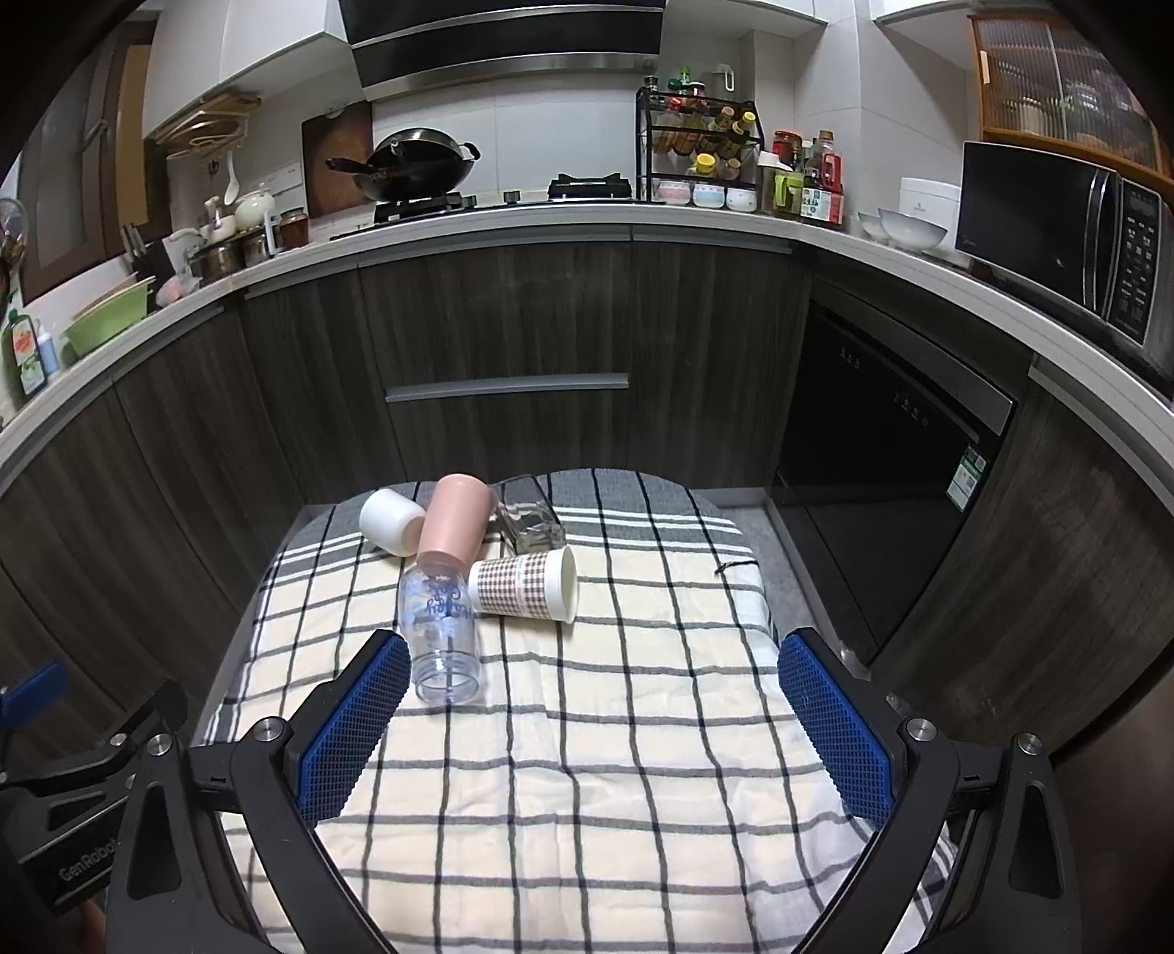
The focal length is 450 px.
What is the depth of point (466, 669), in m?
0.340
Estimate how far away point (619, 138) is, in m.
1.071
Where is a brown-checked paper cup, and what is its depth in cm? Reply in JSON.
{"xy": [532, 584], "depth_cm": 39.7}
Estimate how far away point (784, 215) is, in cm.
87.8
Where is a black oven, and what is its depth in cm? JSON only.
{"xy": [894, 432], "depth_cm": 63.2}
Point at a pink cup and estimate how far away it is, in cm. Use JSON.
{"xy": [462, 501], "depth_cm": 47.8}
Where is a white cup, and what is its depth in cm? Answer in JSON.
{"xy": [389, 518], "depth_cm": 46.9}
